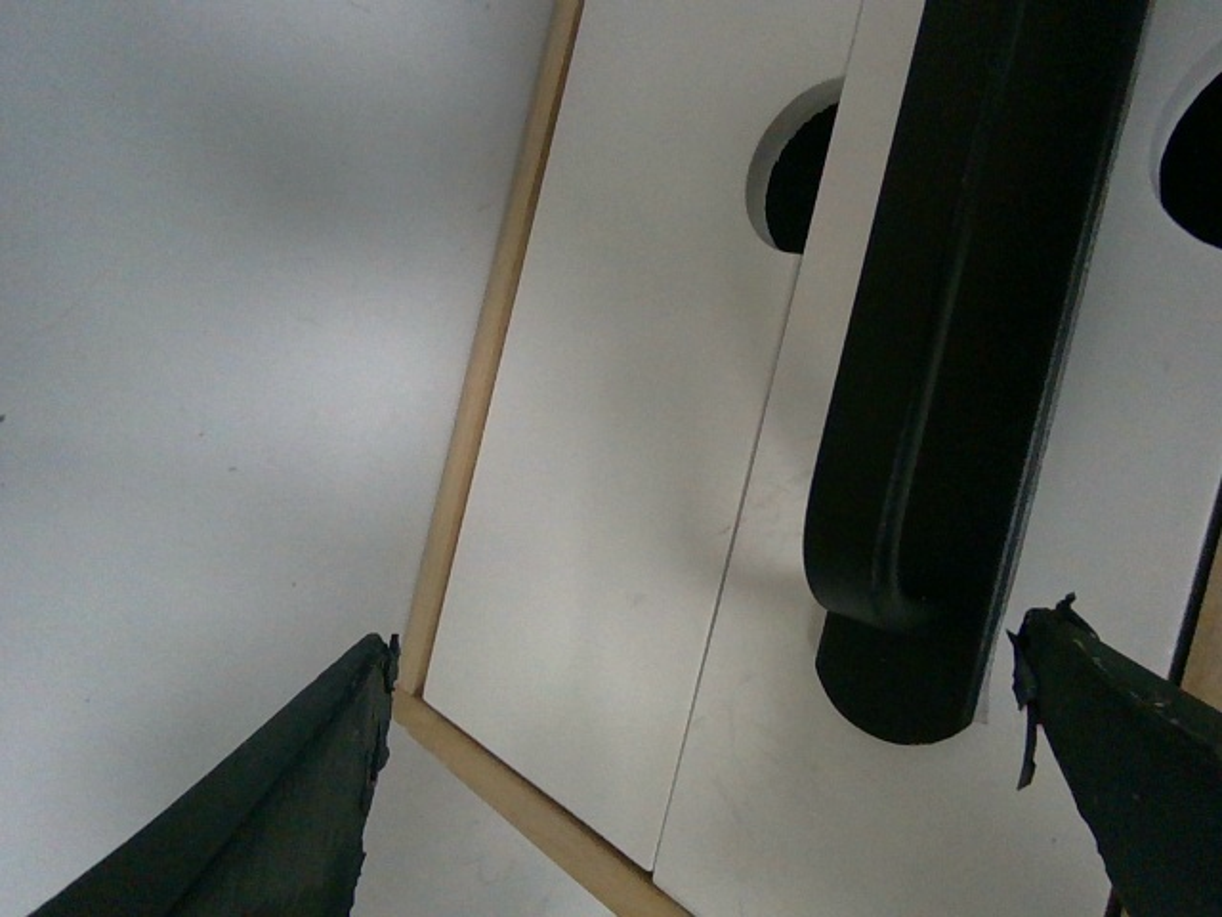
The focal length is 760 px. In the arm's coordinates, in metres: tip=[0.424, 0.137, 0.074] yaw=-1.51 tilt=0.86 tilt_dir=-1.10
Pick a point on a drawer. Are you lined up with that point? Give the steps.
Drawer: at (783, 765)
Spot straight below the gripper: (229, 459)
Error right in the picture ~ 0.035 m
Error up in the picture ~ -0.036 m
Picture right, in the arm's axes = (cos(yaw), sin(yaw)) = (cos(-1.51), sin(-1.51)) = (0.061, -0.998)
Picture up, in the arm's axes = (-sin(yaw), cos(yaw)) = (0.998, 0.061)
Move = error right * picture right + error up * picture up = 0.035 * (0.061, -0.998) + (-0.036) * (0.998, 0.061) = (-0.034, -0.037) m
Target = tip + move = (0.424, 0.137) + (-0.034, -0.037) = (0.390, 0.100) m
Distance to move = sqrt((-0.034)**2 + (-0.037)**2) = 0.050 m
Lined up (within 0.02 m)? 0.050 >= 0.02, so no
